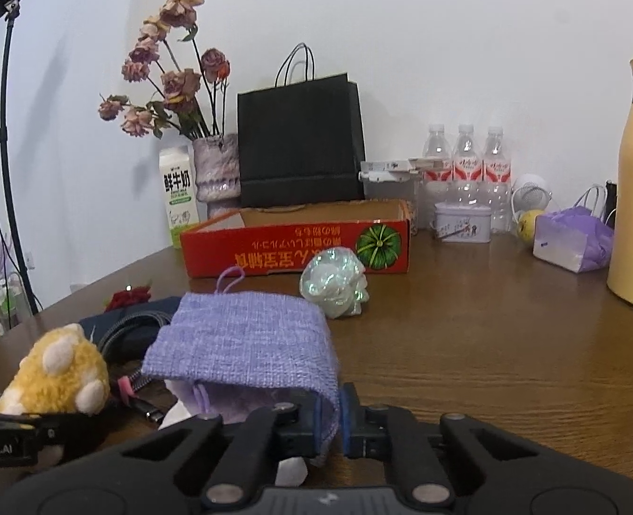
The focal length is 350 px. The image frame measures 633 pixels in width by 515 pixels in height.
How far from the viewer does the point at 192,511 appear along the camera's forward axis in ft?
0.15

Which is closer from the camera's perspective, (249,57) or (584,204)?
(584,204)

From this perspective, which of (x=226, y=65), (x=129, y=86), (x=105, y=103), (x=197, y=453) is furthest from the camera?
(x=129, y=86)

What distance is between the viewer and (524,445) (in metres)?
0.06

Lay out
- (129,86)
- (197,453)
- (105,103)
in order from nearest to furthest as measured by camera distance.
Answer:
(197,453) → (105,103) → (129,86)

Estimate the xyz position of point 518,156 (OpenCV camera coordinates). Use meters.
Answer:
(0.424, -0.231, 0.641)

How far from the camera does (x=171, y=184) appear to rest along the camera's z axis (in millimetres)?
738

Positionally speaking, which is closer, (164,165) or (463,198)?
(463,198)

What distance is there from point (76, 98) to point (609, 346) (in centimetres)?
152.8

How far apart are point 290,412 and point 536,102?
0.79 meters

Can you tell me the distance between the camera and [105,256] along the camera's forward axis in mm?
1110

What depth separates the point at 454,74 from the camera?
64.0 centimetres

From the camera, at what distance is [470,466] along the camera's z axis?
0.193ft

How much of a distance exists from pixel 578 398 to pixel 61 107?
1.60 metres

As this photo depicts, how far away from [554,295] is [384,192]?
390 mm

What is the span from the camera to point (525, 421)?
0.17m

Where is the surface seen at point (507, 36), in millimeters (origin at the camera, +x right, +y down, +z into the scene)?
(401, -504, 571)

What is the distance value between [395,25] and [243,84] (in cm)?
39.0

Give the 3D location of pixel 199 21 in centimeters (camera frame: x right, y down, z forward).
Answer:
(-32.2, -66.8, 77.2)

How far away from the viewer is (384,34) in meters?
0.66

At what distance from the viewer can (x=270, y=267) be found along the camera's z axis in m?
0.48

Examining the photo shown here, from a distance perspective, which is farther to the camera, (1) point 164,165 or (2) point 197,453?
(1) point 164,165

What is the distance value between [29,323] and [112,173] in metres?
0.72
